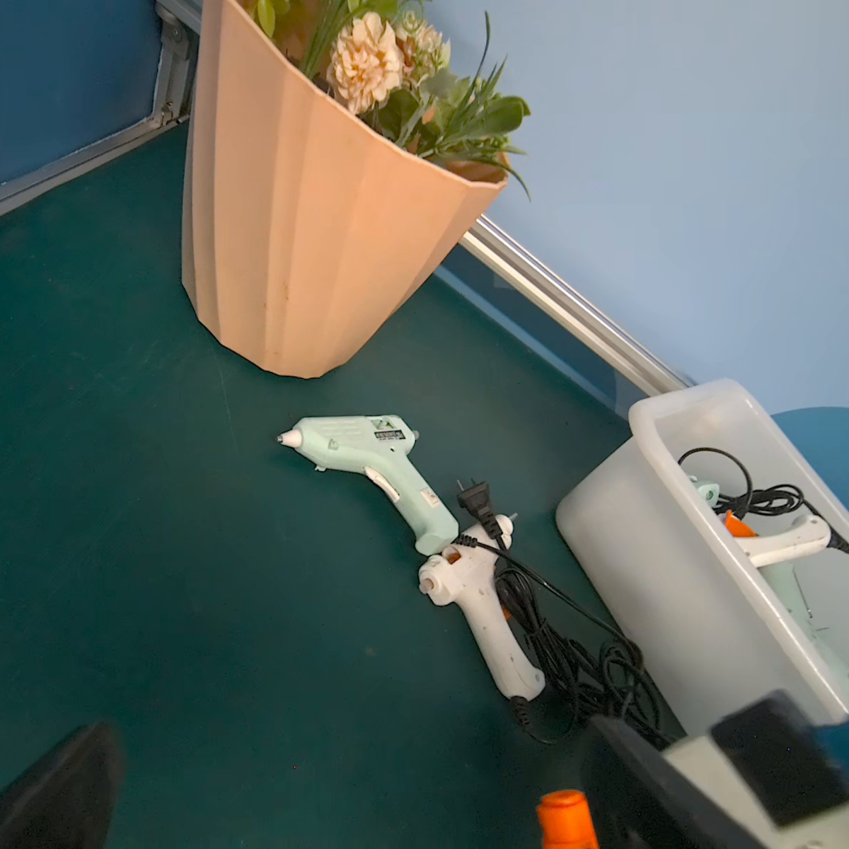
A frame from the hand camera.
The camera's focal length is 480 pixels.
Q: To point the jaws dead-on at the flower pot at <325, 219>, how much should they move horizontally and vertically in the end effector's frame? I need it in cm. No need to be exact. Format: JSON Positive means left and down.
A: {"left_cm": 2, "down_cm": -8}
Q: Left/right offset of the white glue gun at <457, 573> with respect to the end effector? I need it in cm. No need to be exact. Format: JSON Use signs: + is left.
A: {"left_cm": -7}
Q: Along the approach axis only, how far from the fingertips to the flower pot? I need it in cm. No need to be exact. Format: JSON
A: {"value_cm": 21}
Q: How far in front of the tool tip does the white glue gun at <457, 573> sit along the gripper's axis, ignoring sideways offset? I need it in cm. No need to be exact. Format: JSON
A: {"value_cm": 19}
